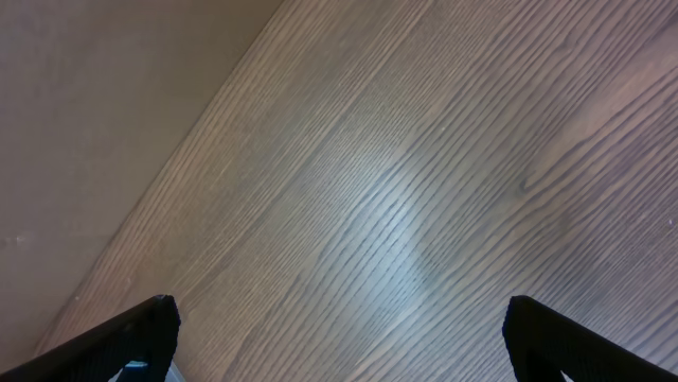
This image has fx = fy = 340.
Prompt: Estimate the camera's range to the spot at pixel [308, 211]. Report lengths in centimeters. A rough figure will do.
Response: approximately 43 cm

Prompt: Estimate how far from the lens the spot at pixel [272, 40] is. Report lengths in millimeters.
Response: approximately 458 mm

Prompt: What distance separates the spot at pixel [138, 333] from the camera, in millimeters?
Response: approximately 78 mm

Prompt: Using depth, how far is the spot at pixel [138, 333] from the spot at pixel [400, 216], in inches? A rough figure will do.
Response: approximately 13 in

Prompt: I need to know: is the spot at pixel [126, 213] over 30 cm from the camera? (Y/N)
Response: Y

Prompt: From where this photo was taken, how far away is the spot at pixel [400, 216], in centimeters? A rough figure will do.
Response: approximately 39 cm

